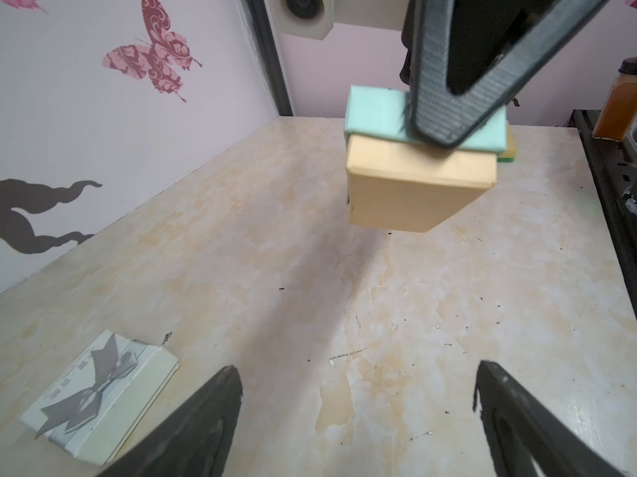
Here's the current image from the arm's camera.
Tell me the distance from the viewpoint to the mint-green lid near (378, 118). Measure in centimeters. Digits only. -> 8.3
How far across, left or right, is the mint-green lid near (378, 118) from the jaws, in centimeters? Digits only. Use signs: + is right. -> +0.7
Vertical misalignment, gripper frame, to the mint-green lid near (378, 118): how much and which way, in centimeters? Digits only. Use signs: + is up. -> +7.9
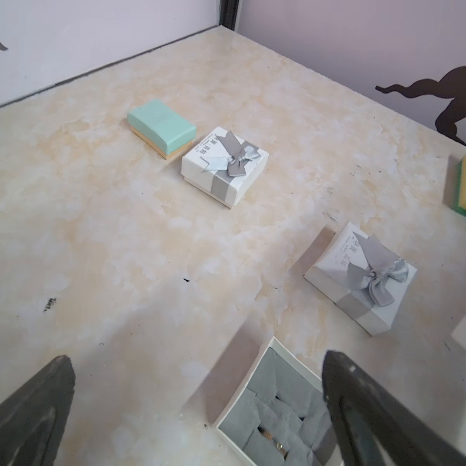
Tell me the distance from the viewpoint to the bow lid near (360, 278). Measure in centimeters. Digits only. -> 23.7
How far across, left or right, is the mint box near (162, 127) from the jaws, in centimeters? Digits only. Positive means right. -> -4.2
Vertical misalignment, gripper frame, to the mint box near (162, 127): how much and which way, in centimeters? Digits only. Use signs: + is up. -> +4.0
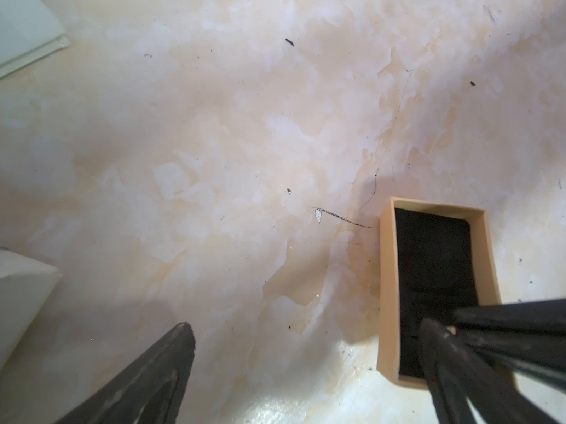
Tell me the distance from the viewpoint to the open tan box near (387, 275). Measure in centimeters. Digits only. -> 12.3
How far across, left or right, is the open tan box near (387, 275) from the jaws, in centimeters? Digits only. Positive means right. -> +4.3
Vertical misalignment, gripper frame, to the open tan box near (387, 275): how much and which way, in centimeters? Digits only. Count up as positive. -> +0.1
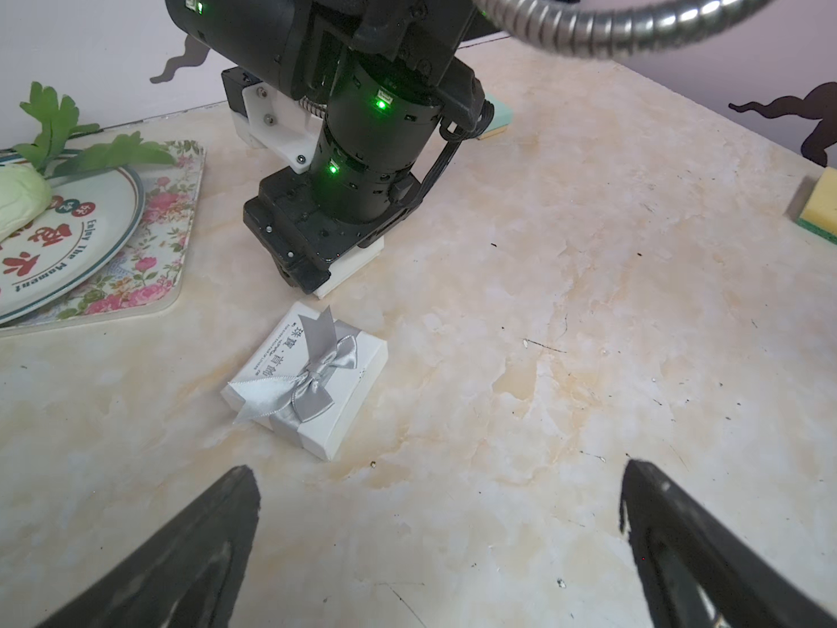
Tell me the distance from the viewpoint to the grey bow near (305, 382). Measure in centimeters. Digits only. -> 23.1
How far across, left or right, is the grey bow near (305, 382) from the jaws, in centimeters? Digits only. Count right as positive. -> -7.9
